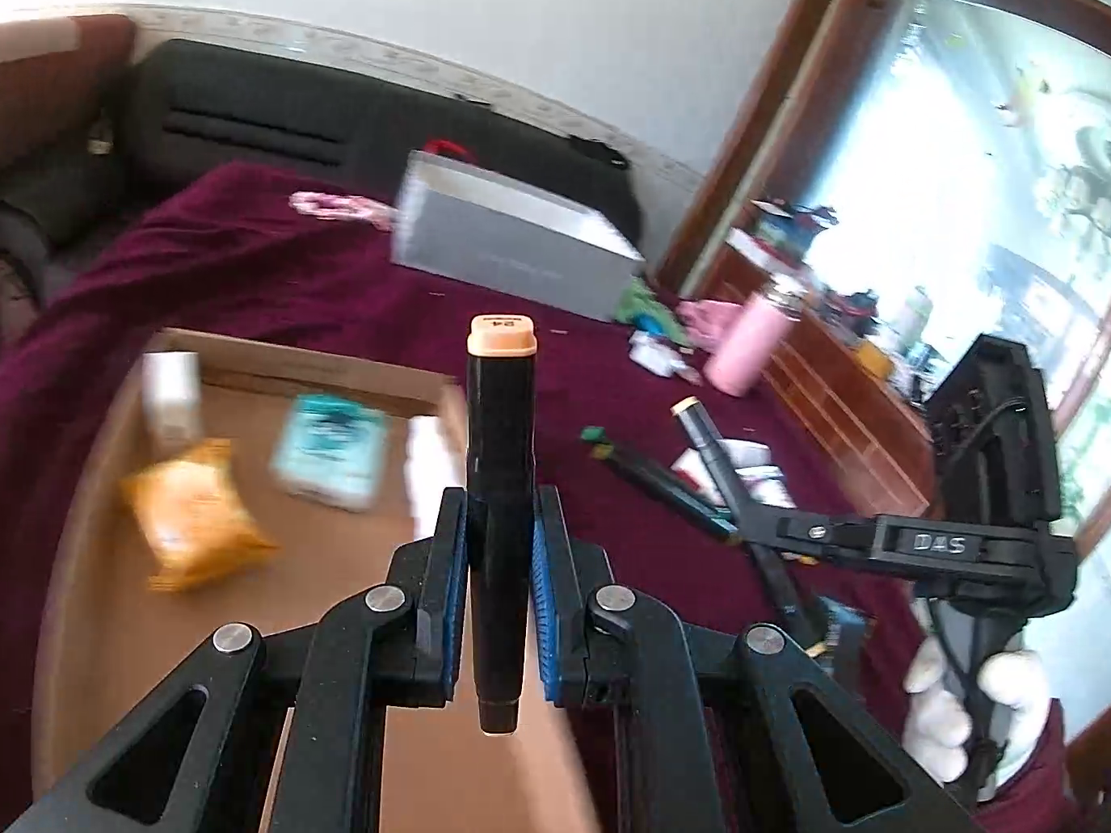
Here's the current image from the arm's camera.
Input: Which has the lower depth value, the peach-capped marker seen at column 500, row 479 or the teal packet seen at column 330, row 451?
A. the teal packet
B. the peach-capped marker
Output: B.
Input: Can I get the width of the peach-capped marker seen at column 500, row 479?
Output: 0.014 meters.
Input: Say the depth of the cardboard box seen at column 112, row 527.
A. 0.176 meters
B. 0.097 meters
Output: A.
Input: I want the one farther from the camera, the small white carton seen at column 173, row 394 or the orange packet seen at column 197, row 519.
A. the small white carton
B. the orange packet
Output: A.
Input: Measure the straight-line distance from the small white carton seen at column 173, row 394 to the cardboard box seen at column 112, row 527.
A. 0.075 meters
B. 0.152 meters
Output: A.
